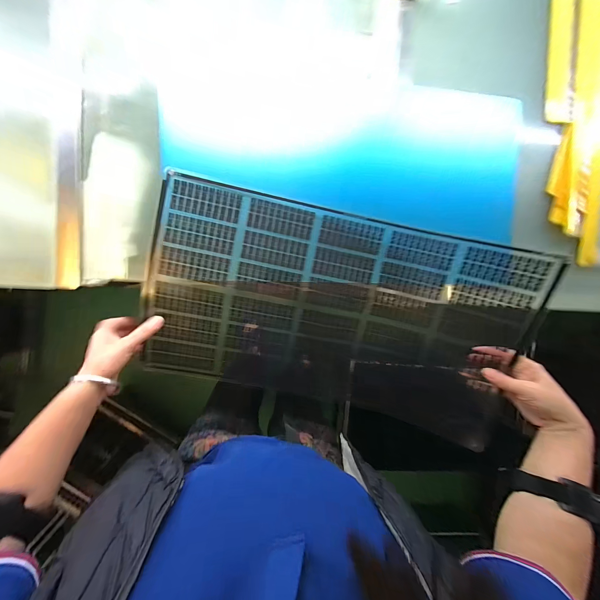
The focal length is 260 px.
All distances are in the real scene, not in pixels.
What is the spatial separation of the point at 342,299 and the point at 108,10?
54.8cm

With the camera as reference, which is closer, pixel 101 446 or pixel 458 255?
pixel 458 255

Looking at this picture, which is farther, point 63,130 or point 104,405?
point 104,405

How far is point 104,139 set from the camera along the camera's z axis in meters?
0.39

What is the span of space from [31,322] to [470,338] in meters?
1.50

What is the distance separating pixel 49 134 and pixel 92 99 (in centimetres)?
7.9

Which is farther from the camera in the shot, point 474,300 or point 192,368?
point 192,368

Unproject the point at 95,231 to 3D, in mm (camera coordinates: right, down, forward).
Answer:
(-317, -106, 399)

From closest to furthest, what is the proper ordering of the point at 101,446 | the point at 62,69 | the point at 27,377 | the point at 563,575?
the point at 563,575, the point at 62,69, the point at 101,446, the point at 27,377

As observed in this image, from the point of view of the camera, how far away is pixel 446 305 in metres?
0.43

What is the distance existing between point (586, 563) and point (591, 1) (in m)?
0.92

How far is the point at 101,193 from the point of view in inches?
15.51

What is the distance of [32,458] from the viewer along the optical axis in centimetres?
27.4

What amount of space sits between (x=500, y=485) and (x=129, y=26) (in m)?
0.91

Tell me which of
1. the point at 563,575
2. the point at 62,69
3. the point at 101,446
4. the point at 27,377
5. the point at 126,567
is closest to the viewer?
the point at 126,567

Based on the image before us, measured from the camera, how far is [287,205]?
41.1cm

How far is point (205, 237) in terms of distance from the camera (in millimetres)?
403

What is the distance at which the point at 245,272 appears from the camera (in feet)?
1.36

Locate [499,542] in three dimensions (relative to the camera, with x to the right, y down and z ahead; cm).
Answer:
(25.8, 31.3, 33.1)

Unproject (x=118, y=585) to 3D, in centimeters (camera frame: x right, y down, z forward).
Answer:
(-10.5, 16.6, 14.9)

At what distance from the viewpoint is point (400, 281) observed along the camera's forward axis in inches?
17.45

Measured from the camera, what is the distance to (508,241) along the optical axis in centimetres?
46.8

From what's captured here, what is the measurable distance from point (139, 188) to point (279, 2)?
414mm
